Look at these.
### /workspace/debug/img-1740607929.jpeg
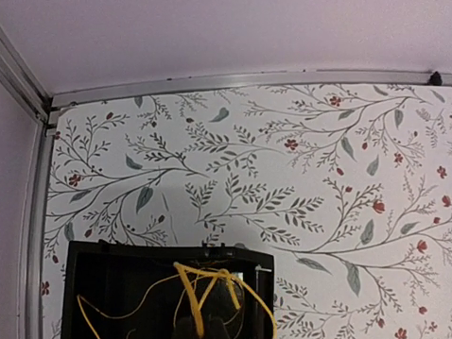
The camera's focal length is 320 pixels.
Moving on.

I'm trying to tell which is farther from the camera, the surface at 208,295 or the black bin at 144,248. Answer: surface at 208,295
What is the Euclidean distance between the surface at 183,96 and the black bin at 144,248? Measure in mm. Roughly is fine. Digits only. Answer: 218
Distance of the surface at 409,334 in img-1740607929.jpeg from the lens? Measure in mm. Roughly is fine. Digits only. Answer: 289
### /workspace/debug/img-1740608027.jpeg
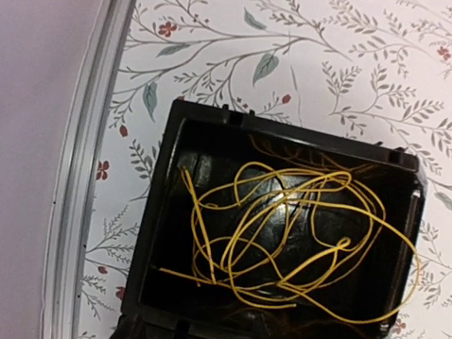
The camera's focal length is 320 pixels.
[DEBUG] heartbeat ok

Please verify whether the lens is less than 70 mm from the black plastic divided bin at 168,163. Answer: no
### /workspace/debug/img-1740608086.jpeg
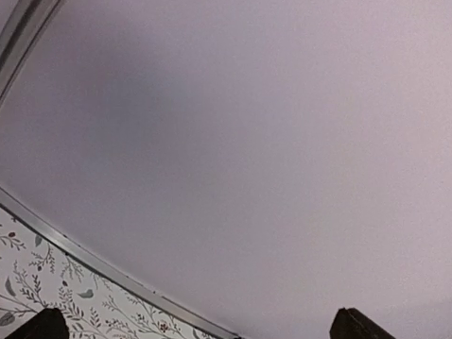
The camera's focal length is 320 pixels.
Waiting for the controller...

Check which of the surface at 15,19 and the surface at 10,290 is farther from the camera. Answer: surface at 10,290
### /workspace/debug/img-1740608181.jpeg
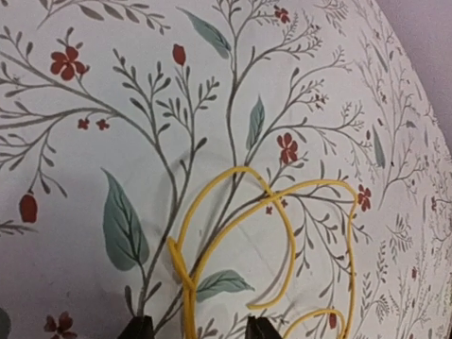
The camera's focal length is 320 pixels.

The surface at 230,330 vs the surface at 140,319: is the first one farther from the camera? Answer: yes
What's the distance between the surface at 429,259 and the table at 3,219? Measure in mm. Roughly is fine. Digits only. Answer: 328
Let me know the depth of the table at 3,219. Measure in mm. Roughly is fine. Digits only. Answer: 76
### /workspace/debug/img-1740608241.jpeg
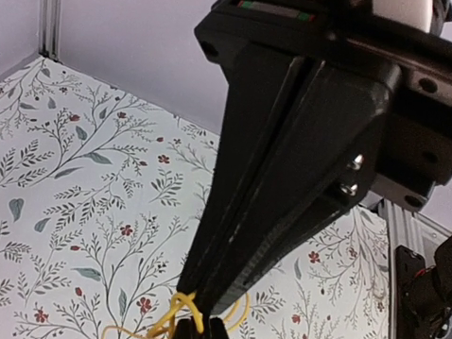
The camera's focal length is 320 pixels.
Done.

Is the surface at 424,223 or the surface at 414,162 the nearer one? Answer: surface at 414,162
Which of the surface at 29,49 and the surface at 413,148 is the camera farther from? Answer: surface at 29,49
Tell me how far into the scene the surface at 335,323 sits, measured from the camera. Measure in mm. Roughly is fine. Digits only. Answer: 362
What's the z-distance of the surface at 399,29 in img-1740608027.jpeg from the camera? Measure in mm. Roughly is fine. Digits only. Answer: 251
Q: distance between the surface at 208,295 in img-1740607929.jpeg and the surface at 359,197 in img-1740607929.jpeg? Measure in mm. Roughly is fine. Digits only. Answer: 200
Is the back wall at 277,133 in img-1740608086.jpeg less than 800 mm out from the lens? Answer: yes
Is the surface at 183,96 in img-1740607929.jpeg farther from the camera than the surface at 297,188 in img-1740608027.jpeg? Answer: yes
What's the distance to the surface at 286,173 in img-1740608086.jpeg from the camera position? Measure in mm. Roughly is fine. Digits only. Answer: 364
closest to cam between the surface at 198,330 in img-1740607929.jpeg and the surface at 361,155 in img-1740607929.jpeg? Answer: surface at 198,330 in img-1740607929.jpeg
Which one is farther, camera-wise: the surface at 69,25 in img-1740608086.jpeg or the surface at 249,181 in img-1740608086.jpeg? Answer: surface at 249,181 in img-1740608086.jpeg
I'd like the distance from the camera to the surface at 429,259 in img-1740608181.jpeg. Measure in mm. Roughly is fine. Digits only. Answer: 261
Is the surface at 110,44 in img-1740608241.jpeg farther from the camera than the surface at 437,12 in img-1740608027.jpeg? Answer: yes
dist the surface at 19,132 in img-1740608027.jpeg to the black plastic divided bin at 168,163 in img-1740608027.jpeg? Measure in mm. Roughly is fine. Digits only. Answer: 150
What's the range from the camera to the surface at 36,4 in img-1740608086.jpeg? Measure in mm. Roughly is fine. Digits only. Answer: 229
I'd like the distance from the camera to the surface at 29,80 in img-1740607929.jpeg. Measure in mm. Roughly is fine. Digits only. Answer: 369
